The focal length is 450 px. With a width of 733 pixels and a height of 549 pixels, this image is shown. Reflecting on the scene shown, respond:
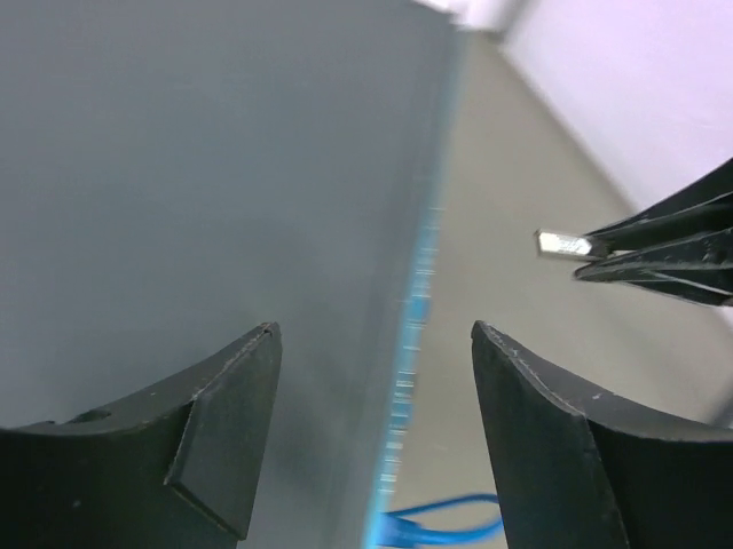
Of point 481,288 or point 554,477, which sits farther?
point 481,288

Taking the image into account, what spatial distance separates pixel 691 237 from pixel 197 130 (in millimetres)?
252

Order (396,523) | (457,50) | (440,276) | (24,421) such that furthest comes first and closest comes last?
1. (440,276)
2. (457,50)
3. (396,523)
4. (24,421)

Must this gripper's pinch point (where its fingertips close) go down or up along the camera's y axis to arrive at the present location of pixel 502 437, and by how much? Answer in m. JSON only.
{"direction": "down", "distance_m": 0.022}

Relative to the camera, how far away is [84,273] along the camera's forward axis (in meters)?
0.178

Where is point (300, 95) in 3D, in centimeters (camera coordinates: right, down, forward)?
(-3.8, -9.7, 23.9)

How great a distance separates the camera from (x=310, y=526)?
17.4 cm

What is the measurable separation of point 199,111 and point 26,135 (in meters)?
0.072

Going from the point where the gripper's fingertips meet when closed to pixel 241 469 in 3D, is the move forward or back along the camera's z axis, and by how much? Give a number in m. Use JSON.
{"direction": "back", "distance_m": 0.042}

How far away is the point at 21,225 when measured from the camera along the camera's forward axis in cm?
17.7

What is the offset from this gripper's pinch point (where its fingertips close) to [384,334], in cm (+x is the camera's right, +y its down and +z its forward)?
(0.5, 0.9, 6.0)

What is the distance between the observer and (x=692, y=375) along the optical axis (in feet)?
2.072

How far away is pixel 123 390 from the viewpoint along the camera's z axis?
169 millimetres

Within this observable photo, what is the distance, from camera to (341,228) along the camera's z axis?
0.221 metres

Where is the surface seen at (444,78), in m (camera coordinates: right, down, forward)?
(0.045, -0.122, 0.276)

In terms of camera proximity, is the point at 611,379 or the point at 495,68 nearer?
the point at 611,379

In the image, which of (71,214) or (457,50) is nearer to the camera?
(71,214)

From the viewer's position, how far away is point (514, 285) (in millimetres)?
608

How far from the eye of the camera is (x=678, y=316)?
2.185 ft

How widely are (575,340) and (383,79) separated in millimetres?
477

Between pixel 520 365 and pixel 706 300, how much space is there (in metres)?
0.217

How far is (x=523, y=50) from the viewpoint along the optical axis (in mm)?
826

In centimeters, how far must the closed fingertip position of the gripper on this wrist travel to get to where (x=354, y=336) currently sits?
5.7

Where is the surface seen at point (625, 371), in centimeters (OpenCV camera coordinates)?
(34.5, 13.1, 60.4)

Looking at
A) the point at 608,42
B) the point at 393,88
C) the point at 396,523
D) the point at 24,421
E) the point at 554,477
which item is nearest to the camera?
the point at 554,477

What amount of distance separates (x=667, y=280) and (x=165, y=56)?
0.980 ft

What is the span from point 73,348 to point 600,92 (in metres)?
0.832
